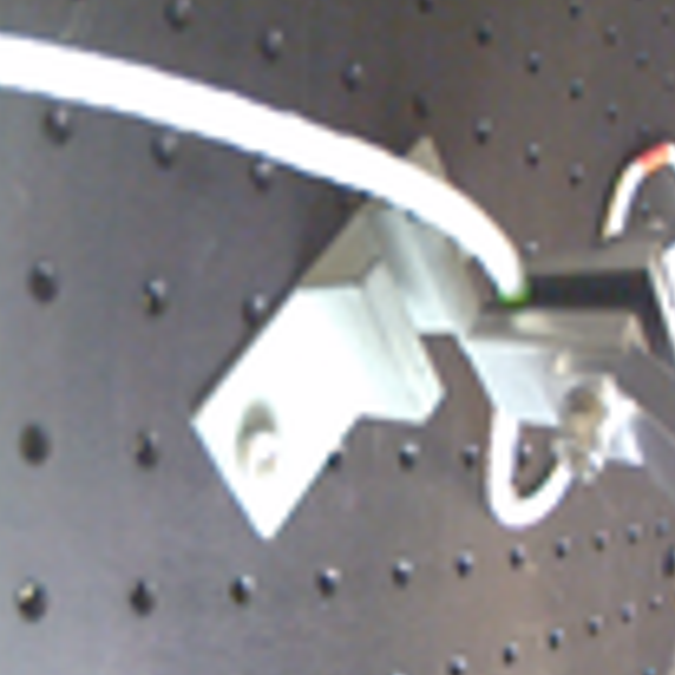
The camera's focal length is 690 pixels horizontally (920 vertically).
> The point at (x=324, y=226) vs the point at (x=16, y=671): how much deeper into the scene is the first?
4.4 cm
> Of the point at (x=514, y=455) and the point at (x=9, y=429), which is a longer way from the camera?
the point at (x=514, y=455)
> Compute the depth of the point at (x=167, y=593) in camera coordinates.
14.2 cm
